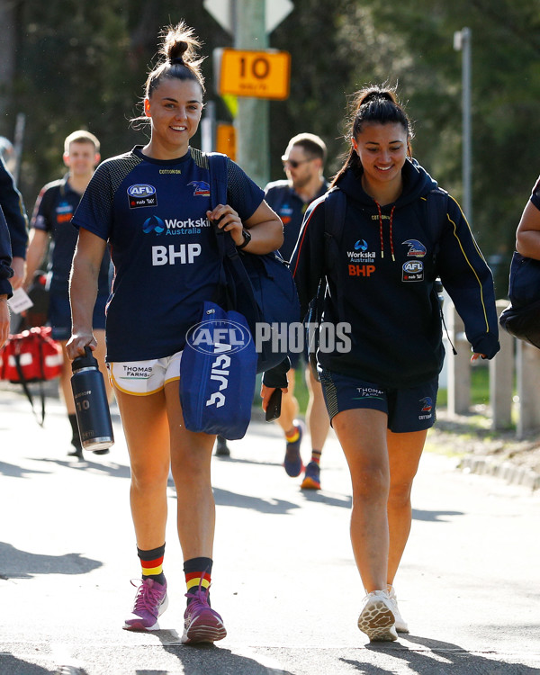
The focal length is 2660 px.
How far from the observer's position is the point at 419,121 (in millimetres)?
56375

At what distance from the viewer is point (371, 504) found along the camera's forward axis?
32.0 ft

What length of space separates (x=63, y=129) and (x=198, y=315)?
51.9 m

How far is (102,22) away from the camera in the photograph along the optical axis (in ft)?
202

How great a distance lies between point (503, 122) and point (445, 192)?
132 ft

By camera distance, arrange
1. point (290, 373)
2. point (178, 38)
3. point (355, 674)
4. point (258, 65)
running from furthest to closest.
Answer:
point (258, 65) > point (290, 373) > point (178, 38) > point (355, 674)

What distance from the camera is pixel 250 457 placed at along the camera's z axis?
2134cm

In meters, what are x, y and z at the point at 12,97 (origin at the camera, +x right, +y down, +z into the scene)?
(-5.99, -5.57, 61.91)

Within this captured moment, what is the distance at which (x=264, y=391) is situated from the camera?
35.2 ft

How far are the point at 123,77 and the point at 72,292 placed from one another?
4904 cm

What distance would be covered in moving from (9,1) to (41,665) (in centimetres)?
5390

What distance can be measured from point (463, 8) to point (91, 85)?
14781mm

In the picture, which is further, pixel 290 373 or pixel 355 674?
pixel 290 373

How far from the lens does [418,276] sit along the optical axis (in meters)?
10.1

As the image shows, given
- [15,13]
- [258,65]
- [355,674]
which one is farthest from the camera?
[15,13]

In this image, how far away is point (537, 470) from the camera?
18.7 metres

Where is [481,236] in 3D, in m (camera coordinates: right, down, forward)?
(4.40, -2.11, 55.56)

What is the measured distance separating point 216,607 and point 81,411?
1696 mm

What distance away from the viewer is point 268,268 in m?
9.98

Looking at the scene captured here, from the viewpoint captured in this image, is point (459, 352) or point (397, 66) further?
point (397, 66)

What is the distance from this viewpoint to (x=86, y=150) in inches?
749

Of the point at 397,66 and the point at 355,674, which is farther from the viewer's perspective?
the point at 397,66

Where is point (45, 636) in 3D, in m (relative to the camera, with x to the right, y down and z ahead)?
(-0.80, 1.06, 9.45)
